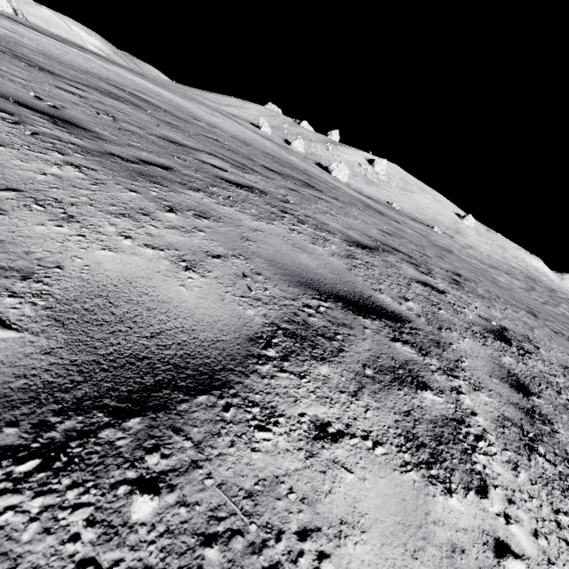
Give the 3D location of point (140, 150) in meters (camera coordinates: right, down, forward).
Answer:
(-1.85, -1.72, 3.66)

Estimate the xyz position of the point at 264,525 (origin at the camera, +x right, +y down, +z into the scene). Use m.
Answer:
(-0.05, 0.65, 0.76)

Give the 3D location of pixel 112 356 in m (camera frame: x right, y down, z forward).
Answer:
(-0.60, 0.25, 0.99)

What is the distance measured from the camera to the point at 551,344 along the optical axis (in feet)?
14.5

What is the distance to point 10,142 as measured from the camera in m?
2.11

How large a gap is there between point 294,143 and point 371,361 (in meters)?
52.3

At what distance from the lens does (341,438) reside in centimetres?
109

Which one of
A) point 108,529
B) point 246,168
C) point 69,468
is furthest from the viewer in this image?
point 246,168

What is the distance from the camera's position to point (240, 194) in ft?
12.6

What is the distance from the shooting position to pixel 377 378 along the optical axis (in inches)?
58.3

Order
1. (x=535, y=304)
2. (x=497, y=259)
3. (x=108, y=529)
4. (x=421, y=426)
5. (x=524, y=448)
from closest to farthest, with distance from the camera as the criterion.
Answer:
(x=108, y=529)
(x=421, y=426)
(x=524, y=448)
(x=535, y=304)
(x=497, y=259)

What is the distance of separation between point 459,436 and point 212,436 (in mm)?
1183

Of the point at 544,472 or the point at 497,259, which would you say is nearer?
the point at 544,472

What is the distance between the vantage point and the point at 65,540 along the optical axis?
600 millimetres

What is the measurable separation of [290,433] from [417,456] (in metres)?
0.57

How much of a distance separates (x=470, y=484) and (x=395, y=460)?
0.35m

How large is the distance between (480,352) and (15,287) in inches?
125

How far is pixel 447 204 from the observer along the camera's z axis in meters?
72.8

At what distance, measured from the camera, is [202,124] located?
1205 centimetres

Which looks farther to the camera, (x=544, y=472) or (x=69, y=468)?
(x=544, y=472)

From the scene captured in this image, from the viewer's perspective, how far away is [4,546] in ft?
1.85

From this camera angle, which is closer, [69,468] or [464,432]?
[69,468]

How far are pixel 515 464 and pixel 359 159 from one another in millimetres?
71150
